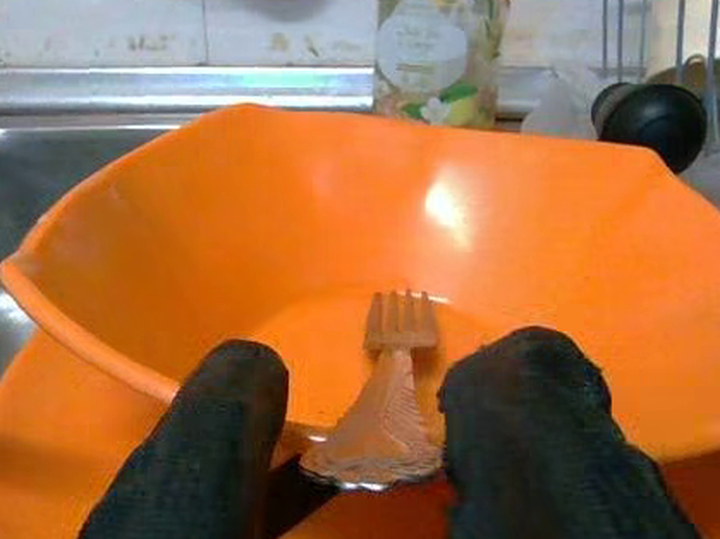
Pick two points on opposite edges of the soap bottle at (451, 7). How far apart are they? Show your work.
Actual size ≈ 7.6 cm
Opposite edges: (380, 1), (505, 13)
Size in the image = √((505 - 380)² + (13 - 1)²) = 126 px
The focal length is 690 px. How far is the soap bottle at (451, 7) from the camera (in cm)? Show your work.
Distance from the camera = focal length × actual size / size in the image = 690 × 7.6 / 126 = 41.6 cm
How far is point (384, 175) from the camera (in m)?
0.26
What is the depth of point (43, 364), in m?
0.21
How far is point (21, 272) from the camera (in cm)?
15.0
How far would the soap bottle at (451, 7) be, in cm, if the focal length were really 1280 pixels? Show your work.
Distance from the camera = focal length × actual size / size in the image = 1280 × 7.6 / 126 = 77.2 cm
